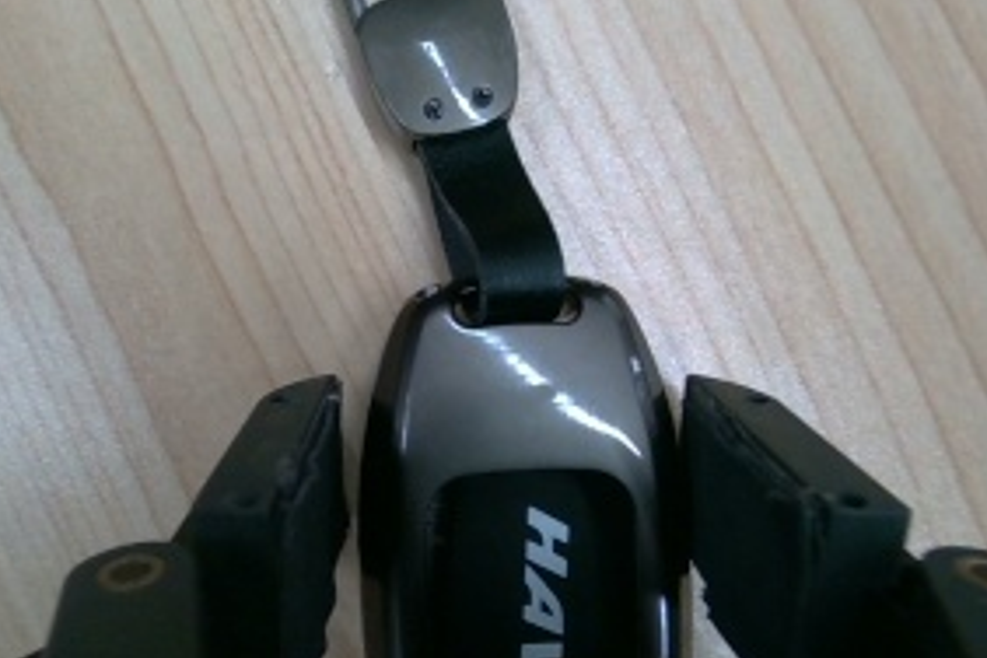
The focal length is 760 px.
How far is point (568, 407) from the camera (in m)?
0.083
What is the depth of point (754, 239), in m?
0.111
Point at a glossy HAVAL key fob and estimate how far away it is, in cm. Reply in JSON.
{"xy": [523, 551], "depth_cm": 8.4}
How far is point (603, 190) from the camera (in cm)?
11.1
